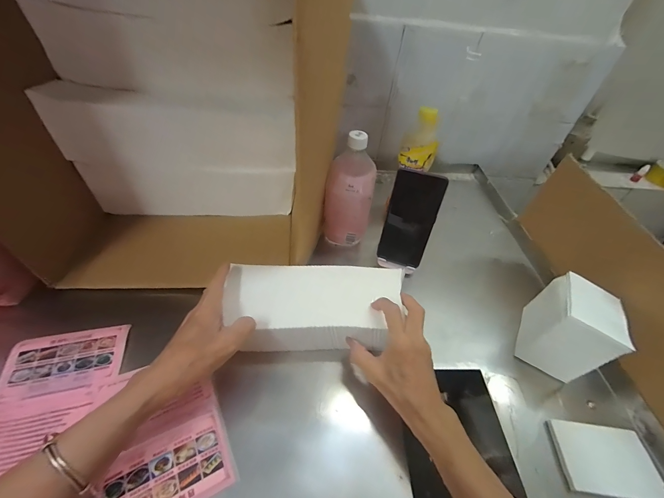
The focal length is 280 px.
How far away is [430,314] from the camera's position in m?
0.475

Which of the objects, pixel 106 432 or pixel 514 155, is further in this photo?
pixel 514 155

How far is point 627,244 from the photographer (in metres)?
0.379

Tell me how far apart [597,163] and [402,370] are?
3.663 ft

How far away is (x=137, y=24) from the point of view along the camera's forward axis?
1.443 ft

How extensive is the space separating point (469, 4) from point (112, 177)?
2.349ft

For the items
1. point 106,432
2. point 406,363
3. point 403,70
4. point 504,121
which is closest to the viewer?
point 106,432

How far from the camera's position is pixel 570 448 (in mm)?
324

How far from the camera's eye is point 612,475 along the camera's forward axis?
1.027 ft

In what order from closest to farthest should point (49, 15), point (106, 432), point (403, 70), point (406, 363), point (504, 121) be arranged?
1. point (106, 432)
2. point (406, 363)
3. point (49, 15)
4. point (403, 70)
5. point (504, 121)

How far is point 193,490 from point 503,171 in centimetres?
87.2

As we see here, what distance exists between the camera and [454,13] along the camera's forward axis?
0.523 m

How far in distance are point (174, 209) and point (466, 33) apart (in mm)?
696

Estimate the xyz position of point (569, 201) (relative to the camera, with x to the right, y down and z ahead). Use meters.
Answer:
(0.385, -0.078, 0.459)

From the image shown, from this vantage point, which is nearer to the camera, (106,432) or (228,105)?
(106,432)

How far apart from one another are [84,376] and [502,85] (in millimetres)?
885

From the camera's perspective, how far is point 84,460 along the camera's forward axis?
8.82 inches

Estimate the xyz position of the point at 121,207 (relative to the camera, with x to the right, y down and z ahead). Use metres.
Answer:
(-0.402, -0.080, 0.542)

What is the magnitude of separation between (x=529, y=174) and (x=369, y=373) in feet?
2.370

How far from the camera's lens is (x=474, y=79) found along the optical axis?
59.7cm

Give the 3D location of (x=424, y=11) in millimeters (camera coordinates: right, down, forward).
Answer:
(172, -439, 524)

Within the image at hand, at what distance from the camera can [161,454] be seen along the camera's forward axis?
0.290 meters

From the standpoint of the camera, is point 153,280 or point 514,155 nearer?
point 153,280
